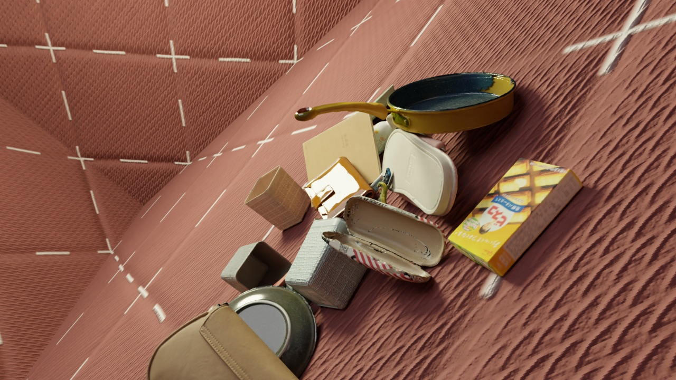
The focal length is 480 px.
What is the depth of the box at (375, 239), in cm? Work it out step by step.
Endpoints: (321, 234), (430, 278)
Physical size ≈ 15.7 cm
Size in the image = √((430 − 321)² + (278 − 234)²) = 118 px
Distance = focal length × physical size ÷ size in the image = 480 × 15.7 ÷ 118 = 63.9 cm
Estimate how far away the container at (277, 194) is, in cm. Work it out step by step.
Endpoints: (258, 179), (301, 221)
Physical size ≈ 13.5 cm
Size in the image = √((301 − 258)² + (221 − 179)²) = 60 px
Distance = focal length × physical size ÷ size in the image = 480 × 13.5 ÷ 60 = 108.0 cm
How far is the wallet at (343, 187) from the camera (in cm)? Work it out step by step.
Endpoints: (312, 207), (358, 171)
Physical size ≈ 11.0 cm
Size in the image = √((358 − 312)² + (207 − 171)²) = 58 px
Distance = focal length × physical size ÷ size in the image = 480 × 11.0 ÷ 58 = 91.0 cm
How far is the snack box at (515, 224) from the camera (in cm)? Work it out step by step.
Endpoints: (559, 166), (473, 260)
Physical size ≈ 14.9 cm
Size in the image = √((559 − 473)² + (260 − 166)²) = 127 px
Distance = focal length × physical size ÷ size in the image = 480 × 14.9 ÷ 127 = 56.3 cm
